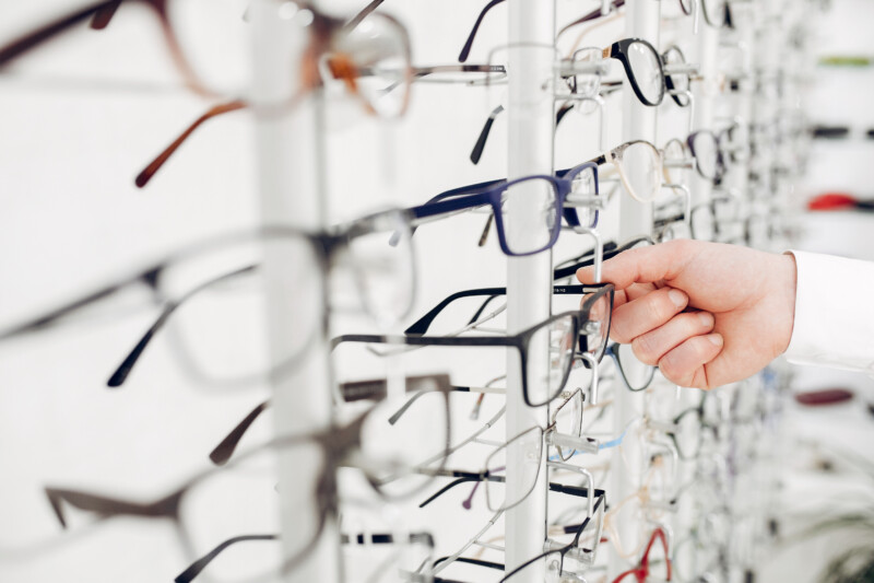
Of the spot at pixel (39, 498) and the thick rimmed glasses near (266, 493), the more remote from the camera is the thick rimmed glasses near (266, 493).
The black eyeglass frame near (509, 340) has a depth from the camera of 41.6 cm.
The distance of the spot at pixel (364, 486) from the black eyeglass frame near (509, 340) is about 8.8 cm.
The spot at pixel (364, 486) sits 40.2 cm from the camera.
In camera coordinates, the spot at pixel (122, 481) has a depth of 32.8 cm.
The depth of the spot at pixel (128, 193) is 31.8 cm.
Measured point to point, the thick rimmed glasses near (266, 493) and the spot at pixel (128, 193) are 12.7 cm apart.
